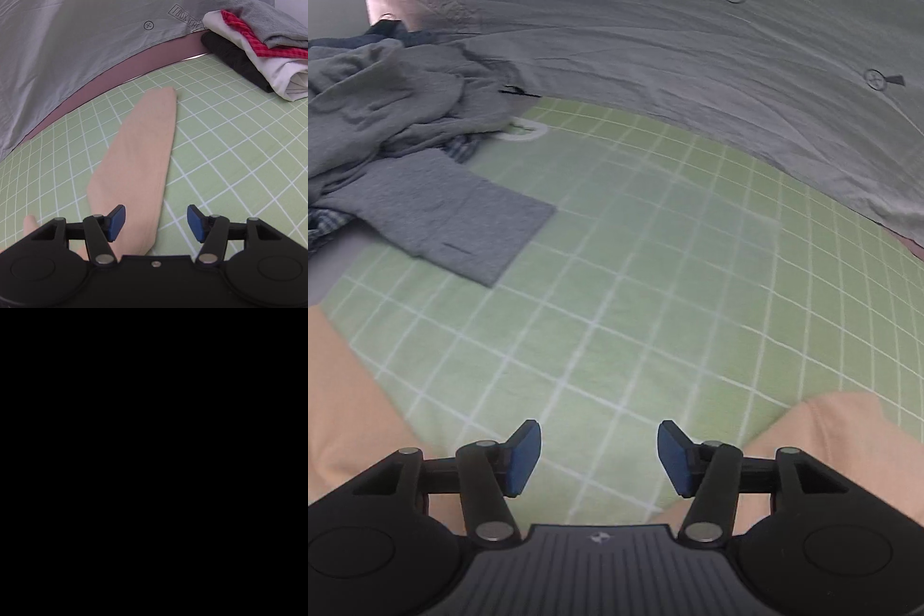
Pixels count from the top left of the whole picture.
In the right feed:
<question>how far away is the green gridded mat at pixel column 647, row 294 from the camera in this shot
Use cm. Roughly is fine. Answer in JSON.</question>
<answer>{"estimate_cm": 25}</answer>
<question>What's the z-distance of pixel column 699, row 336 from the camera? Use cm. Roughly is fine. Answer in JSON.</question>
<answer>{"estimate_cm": 24}</answer>
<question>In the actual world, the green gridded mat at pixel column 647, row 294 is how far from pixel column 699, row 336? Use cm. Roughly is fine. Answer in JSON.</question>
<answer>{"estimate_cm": 5}</answer>
